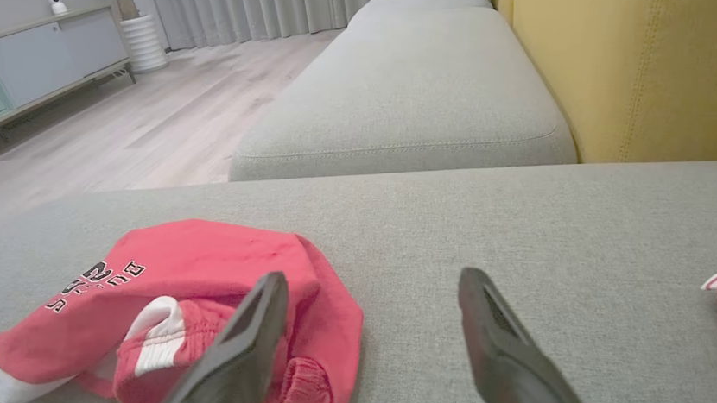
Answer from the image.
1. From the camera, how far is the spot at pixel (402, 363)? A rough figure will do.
245 millimetres
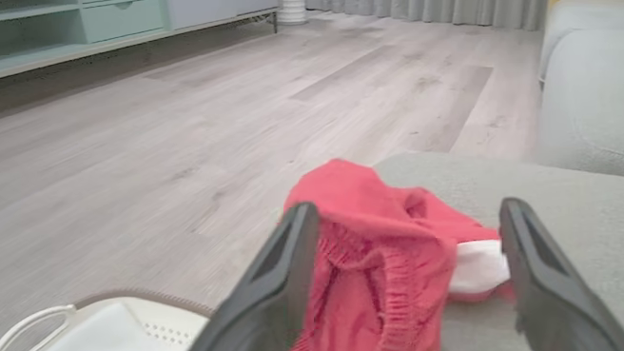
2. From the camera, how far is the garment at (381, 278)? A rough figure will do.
257 millimetres
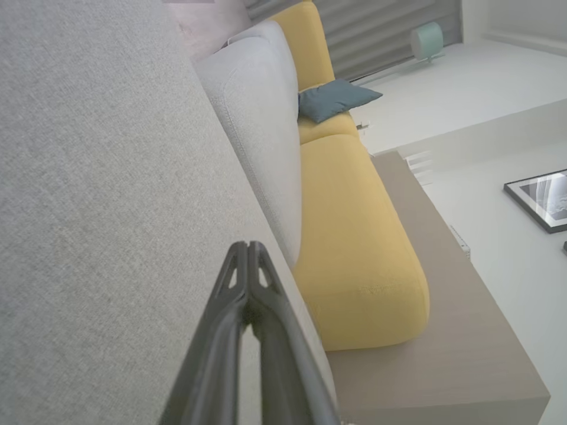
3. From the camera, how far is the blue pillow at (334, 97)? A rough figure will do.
1920 millimetres
